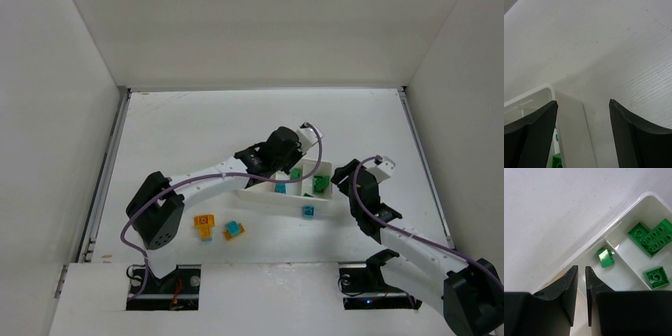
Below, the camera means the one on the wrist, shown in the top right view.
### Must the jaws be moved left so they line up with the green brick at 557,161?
yes

